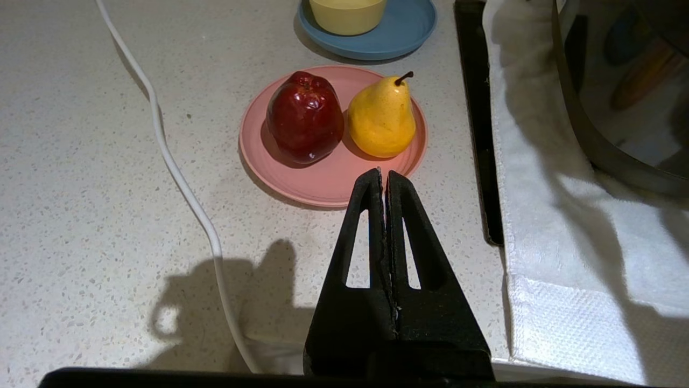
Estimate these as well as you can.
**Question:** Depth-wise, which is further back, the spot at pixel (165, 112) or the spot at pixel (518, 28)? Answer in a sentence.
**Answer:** That's the spot at pixel (518, 28).

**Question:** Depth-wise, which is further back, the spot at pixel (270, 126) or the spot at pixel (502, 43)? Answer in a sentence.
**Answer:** That's the spot at pixel (502, 43).

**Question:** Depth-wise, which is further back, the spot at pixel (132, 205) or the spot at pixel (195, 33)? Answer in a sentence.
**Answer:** That's the spot at pixel (195, 33).

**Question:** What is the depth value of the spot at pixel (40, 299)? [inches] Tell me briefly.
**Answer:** Roughly 11.6 inches.

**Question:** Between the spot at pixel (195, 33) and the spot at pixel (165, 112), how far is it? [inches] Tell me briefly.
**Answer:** About 6.2 inches.

